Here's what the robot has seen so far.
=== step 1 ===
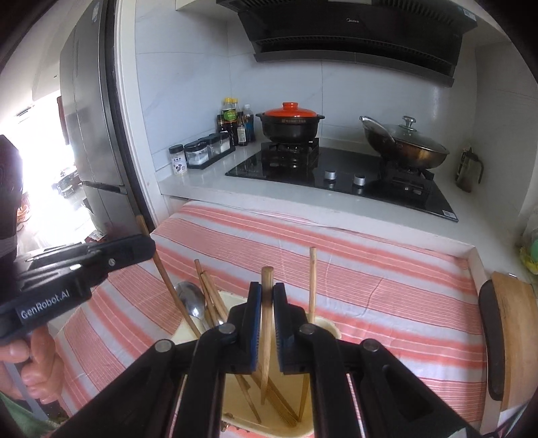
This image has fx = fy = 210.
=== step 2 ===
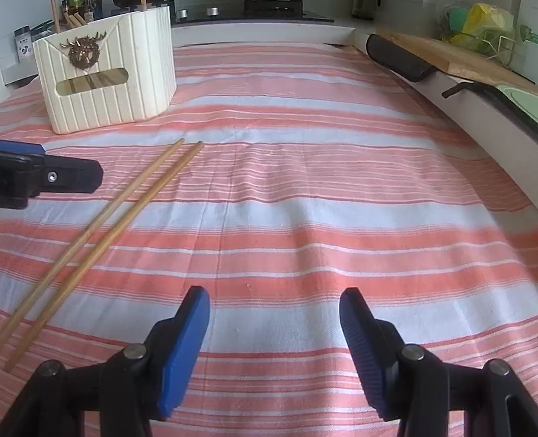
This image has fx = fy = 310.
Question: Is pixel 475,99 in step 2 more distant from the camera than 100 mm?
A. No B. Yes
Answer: B. Yes

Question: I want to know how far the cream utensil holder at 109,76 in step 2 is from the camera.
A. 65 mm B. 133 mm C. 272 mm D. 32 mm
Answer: C. 272 mm

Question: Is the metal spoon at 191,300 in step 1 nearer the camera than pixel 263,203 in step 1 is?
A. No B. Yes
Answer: B. Yes

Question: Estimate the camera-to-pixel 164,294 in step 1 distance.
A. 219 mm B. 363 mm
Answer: B. 363 mm

